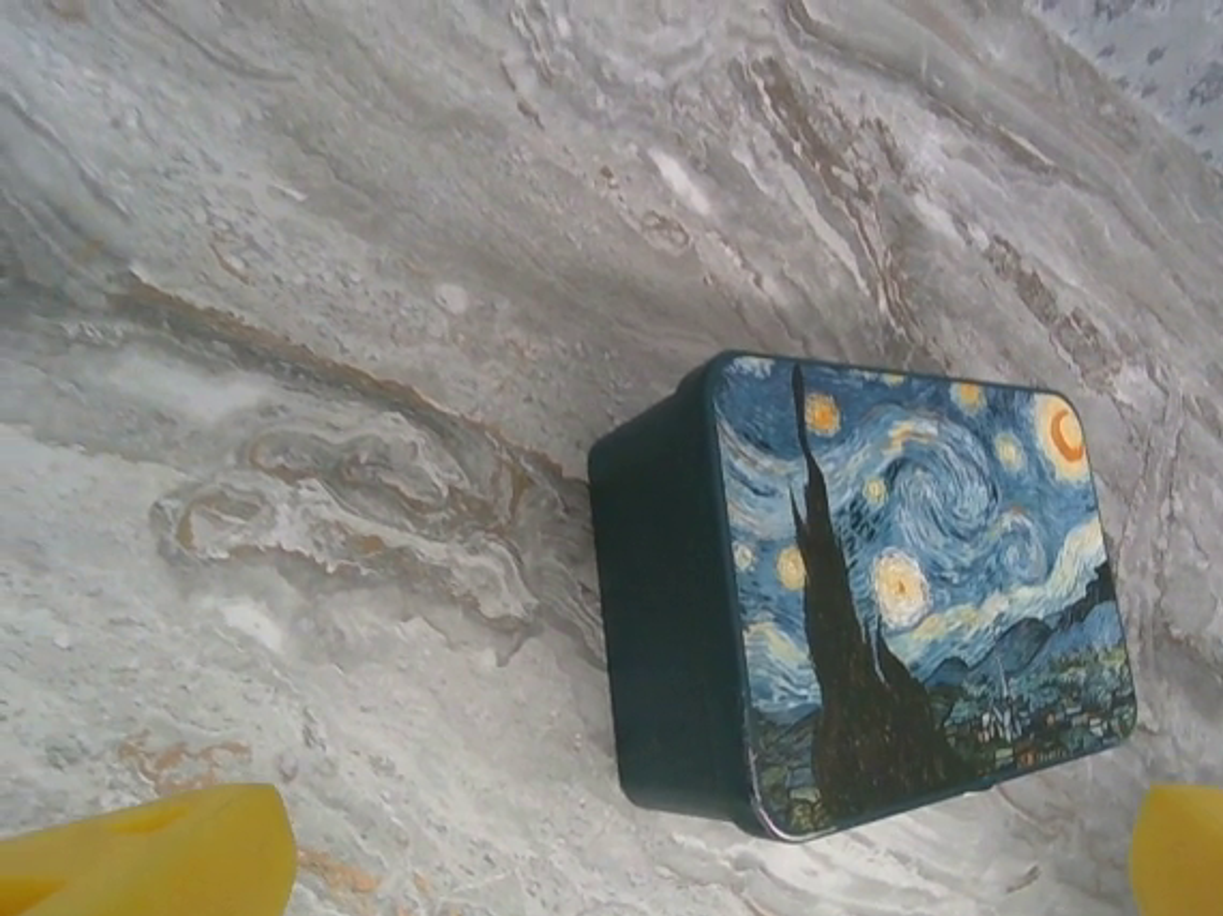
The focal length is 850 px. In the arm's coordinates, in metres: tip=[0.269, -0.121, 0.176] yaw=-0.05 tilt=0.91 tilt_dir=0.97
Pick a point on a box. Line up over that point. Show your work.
Box: at (861, 616)
Going straight down, the gripper lands at: (366, 795)
Gap right in the picture ≈ 0.110 m
Gap up in the picture ≈ 0.048 m
Picture right, in the arm's axes = (cos(yaw), sin(yaw)) = (cos(-0.05), sin(-0.05)) = (0.999, -0.050)
Picture up, in the arm's axes = (-sin(yaw), cos(yaw)) = (0.050, 0.999)
Move = gap right × picture right + gap up × picture up = 0.110 × (0.999, -0.050) + 0.048 × (0.050, 0.999) = (0.112, 0.042) m
New position = tip + move = (0.269, -0.121) + (0.112, 0.042) = (0.381, -0.079) m
Length of the move = √(0.112² + 0.042²) = 0.120 m
Lined up before moving (within 0.02 m)? 0.120 ≥ 0.02, so no
